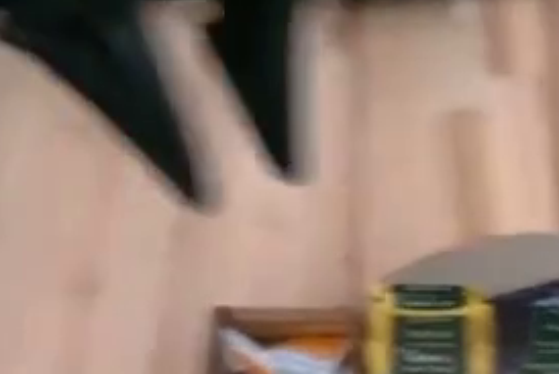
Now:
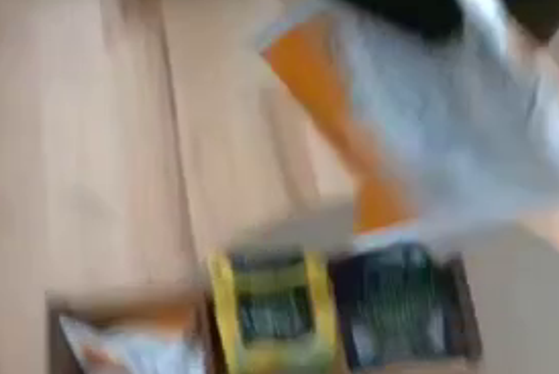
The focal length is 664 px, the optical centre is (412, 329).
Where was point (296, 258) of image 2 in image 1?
[459, 294]
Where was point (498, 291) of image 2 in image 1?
out of view
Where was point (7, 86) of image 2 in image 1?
[216, 106]
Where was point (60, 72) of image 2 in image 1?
hidden
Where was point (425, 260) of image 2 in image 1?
out of view
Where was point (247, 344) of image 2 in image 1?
out of view
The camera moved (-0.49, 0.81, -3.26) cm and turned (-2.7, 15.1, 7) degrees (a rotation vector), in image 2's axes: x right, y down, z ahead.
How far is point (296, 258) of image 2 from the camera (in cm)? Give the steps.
In image 1: (459, 294)
Lens distortion: small
Corrected for the turn = (459, 294) rotated by (2.7, -15.1, -7) degrees = (276, 267)
Parallax in x = 276 − 296 = -20 px
Pixels from centre = 276 − 412 = -136 px
Depth = (focal length × move right − pixels from centre × move ahead) ÷ parallax = (664 × (-0.49) − (-136) × (-3.26)) ÷ (-20) = (-325.36 − 443.36) ÷ (-20) = -768.72 ÷ (-20) = 38.4 cm
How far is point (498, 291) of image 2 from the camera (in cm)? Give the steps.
In image 1: out of view, so can't triangulate
Depth ≈ 48.2 cm
